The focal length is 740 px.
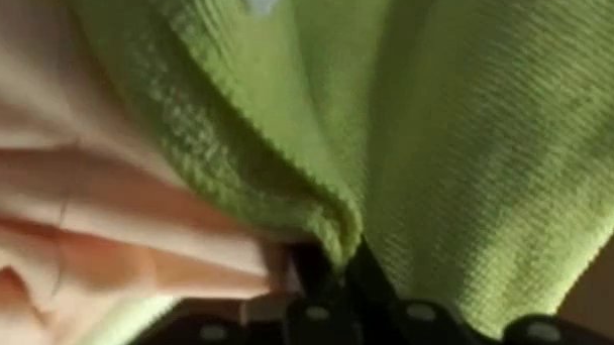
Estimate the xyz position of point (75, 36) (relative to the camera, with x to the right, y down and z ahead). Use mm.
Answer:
(-48, -29, 150)

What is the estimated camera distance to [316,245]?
0.16 meters

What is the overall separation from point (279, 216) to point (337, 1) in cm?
5.1

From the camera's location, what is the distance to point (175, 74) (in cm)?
14.4

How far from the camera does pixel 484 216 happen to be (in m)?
0.16

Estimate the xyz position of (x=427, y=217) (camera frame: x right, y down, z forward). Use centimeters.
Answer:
(2.6, 1.0, 16.7)

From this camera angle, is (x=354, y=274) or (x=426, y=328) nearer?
(x=426, y=328)

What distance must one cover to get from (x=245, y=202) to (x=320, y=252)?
2.0 cm

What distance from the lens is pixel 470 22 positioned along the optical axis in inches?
6.54

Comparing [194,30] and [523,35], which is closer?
[194,30]

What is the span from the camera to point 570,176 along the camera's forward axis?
0.16m

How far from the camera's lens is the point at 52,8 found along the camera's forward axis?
149 mm

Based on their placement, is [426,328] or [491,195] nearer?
[426,328]

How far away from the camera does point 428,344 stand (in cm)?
12.3

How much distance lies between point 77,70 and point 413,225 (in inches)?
3.15

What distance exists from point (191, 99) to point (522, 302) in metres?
0.08

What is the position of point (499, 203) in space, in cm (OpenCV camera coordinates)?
(3.9, 0.6, 16.1)

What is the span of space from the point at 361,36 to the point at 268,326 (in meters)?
0.07

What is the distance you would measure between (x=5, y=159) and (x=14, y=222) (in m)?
0.01

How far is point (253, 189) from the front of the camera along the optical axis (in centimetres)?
14.7

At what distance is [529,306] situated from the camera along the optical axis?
6.62 inches
